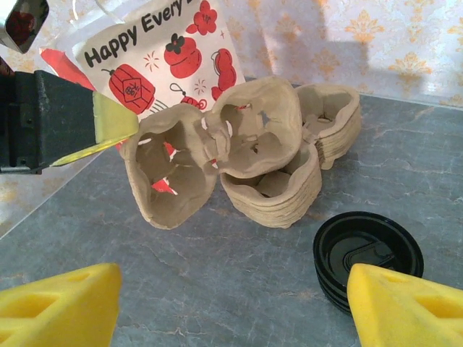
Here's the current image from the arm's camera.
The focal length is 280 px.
If this photo were printed on clear film and viewed from the front, would the top carrier at x=173, y=173 be on the right or left of the takeout coffee at x=367, y=253?
Answer: Left.
On which side should I place a label so it sits over the takeout coffee at x=367, y=253, right or left?
Answer: Right.
Quick one, camera's view: which side of the top carrier at x=173, y=173 is farther from the gripper, left or right?
Answer: Left.
